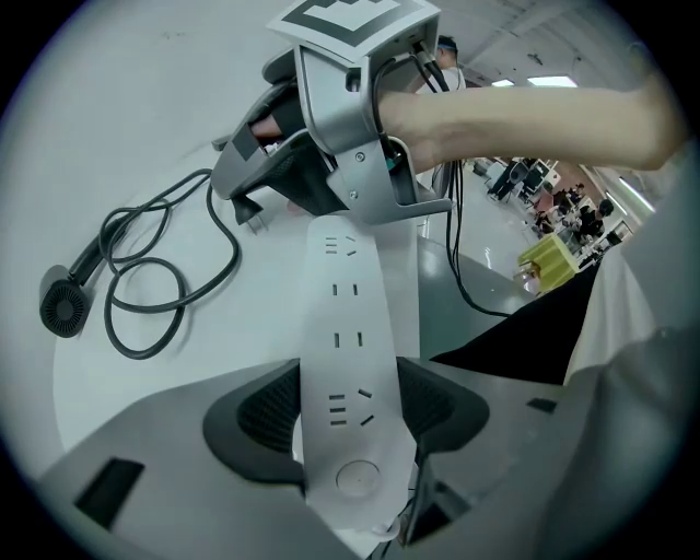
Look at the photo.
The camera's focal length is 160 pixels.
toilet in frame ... No.
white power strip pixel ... 348,306
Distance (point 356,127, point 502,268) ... 78.0 inches.
